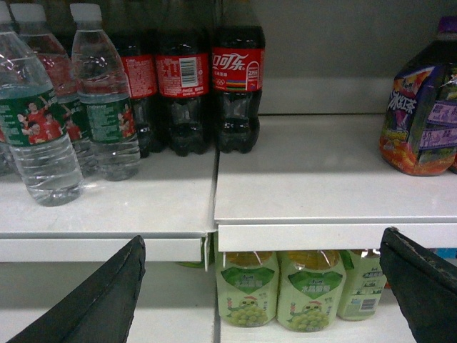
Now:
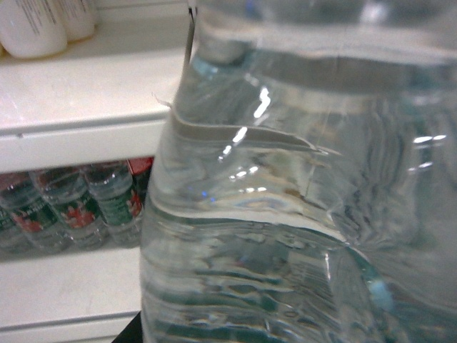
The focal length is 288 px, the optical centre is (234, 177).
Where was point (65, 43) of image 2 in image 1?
out of view
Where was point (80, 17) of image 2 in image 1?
out of view
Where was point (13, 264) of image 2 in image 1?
out of view
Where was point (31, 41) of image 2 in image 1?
out of view
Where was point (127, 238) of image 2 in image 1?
[114, 165]
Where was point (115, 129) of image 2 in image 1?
out of view
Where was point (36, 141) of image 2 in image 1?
out of view
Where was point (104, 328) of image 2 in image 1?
[67, 250]
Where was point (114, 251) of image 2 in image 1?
[97, 183]
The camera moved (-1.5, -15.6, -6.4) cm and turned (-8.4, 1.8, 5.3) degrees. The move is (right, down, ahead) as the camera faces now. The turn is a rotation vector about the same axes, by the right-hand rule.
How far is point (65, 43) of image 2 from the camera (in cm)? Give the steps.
Match in image 1: out of view, so can't triangulate
Depth ≈ 33.5 cm
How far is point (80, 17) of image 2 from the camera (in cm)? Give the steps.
Match in image 1: out of view, so can't triangulate
Depth ≈ 35.0 cm
